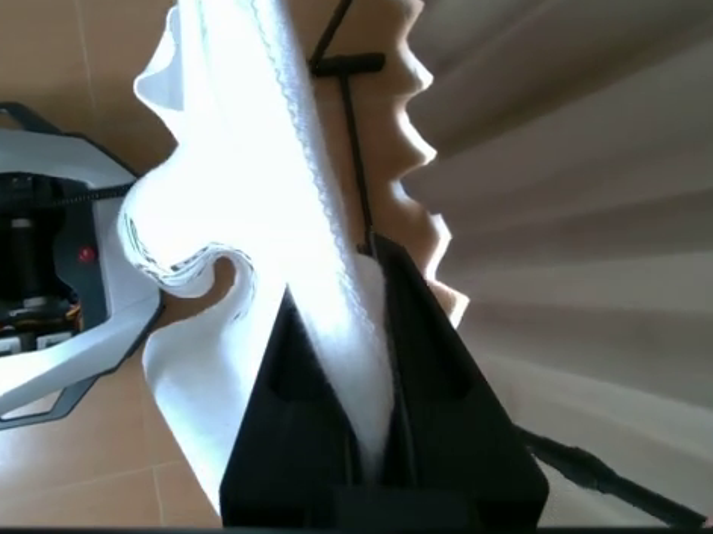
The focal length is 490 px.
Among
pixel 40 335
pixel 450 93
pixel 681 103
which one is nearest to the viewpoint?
pixel 681 103

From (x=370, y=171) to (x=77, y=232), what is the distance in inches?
28.64

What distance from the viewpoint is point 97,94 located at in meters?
1.050

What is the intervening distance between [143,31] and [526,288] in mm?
1032

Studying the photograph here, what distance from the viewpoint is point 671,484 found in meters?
0.735

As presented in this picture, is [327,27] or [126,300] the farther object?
[327,27]

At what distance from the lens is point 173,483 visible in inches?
43.29

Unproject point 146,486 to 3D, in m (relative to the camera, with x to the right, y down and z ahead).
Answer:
(-0.486, 0.510, 1.079)

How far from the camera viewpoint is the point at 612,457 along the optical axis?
847mm

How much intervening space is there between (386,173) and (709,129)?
2.568 ft

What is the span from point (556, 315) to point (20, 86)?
1218 millimetres

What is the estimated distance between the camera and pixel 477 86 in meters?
1.095

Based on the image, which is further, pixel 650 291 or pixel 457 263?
pixel 457 263

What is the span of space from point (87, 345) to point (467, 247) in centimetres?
86.8

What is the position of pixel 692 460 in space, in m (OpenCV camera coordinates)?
(0.459, 0.266, 0.693)

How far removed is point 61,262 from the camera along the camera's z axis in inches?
34.78

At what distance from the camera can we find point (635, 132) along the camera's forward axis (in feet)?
2.331

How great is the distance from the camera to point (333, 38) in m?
1.276

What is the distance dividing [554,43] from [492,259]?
0.447 m

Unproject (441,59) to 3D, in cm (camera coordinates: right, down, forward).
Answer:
(21.0, -51.6, 122.3)

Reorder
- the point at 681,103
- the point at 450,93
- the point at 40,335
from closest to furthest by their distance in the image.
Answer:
1. the point at 681,103
2. the point at 40,335
3. the point at 450,93

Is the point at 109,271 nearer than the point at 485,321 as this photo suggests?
Yes

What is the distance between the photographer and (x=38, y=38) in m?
1.010
